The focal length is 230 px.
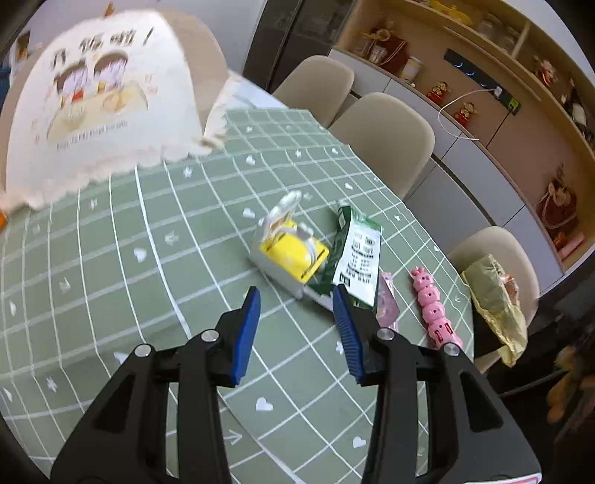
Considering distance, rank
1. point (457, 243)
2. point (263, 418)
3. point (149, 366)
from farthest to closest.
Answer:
1. point (457, 243)
2. point (263, 418)
3. point (149, 366)

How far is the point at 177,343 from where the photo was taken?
0.536 ft

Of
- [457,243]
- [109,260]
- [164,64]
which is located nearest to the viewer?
[109,260]

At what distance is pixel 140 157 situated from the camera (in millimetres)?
257

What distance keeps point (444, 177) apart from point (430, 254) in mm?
707

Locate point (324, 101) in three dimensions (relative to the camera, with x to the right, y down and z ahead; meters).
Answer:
(0.149, -0.700, 1.015)

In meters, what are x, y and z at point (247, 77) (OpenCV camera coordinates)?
(-0.405, -1.349, 1.557)

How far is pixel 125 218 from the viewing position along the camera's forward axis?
208 mm

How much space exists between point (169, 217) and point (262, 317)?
153 millimetres

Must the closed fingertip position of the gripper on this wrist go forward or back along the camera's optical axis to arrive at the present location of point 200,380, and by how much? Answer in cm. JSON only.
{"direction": "back", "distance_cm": 7.7}

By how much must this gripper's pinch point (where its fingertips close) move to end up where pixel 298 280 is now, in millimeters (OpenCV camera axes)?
(3, 6, 83)

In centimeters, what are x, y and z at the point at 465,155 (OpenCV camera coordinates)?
(73.4, -35.5, 73.0)

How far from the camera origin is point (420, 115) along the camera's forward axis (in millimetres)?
811

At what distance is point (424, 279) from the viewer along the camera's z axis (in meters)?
0.286

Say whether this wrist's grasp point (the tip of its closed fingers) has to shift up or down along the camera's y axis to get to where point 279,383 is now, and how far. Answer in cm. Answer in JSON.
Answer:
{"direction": "down", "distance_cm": 9.6}

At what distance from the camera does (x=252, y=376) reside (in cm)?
17.2

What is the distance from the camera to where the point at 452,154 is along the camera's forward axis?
0.780m

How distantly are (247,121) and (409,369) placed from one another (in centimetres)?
47.1

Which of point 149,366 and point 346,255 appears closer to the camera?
point 149,366

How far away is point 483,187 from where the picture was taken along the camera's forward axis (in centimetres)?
71.6

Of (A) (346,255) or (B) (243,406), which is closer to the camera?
(B) (243,406)

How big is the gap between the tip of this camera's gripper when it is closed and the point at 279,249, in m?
0.099

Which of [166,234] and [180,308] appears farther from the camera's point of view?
[166,234]

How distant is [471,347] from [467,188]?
0.797m

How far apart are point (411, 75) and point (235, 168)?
1.252 metres

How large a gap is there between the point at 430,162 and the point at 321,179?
0.799 metres

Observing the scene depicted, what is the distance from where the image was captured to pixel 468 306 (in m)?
0.322
